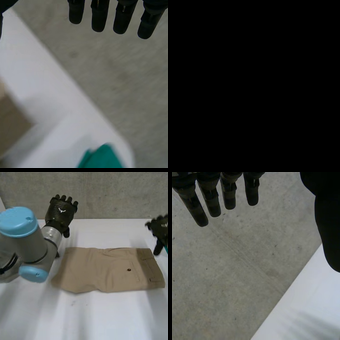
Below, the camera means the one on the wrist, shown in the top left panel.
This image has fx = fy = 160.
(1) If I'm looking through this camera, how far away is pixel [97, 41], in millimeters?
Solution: Estimated at 611 millimeters.
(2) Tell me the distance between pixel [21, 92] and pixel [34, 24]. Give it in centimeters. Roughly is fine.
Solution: Roughly 42 centimeters in a straight line.
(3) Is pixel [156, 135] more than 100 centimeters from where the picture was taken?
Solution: No
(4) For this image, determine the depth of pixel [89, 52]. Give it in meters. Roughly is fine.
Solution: That's 0.63 meters.
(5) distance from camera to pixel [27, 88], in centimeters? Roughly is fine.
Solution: 37 centimeters from the camera.
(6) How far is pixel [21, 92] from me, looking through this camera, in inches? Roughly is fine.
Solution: I'd say 14 inches.
